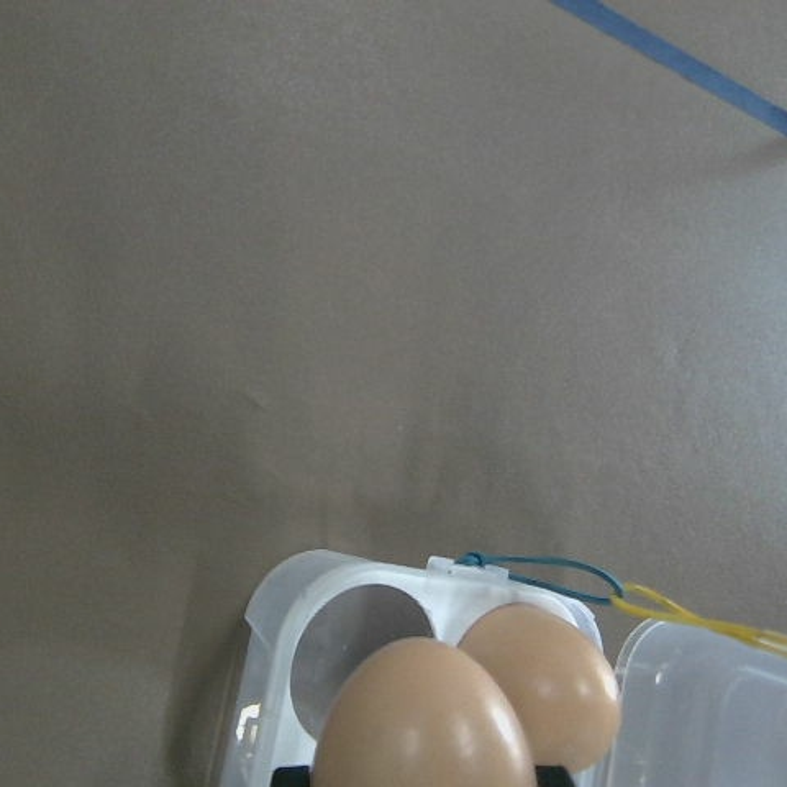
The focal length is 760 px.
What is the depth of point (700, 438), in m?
0.30
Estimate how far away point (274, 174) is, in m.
0.22
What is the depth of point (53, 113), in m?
0.19
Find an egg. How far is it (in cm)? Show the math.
Pixel: (420, 717)
Opposite edges: (330, 712), (514, 712)
Size in pixels = 514 - 330 = 184 px
Actual size ≈ 3.8 cm
Depth = focal length * actual size / size in pixels = 760 * 3.8 / 184 = 15.7 cm
